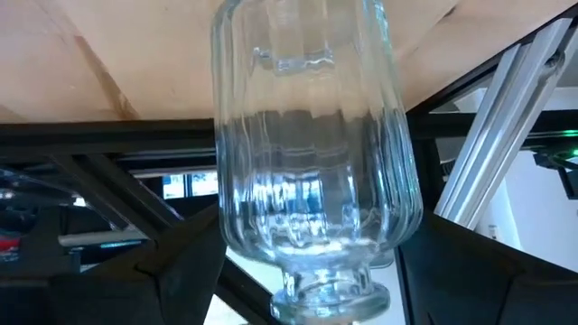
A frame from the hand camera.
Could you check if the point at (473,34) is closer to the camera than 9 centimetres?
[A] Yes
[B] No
B
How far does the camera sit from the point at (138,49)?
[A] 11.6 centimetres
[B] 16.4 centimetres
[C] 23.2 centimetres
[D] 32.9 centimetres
A
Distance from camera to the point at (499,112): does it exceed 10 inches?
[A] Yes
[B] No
B
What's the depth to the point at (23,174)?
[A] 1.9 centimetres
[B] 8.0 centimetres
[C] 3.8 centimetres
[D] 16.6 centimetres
D
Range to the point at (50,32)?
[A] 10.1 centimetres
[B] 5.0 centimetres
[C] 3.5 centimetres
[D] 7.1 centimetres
A
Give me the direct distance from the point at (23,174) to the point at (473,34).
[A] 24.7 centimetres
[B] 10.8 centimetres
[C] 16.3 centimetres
A
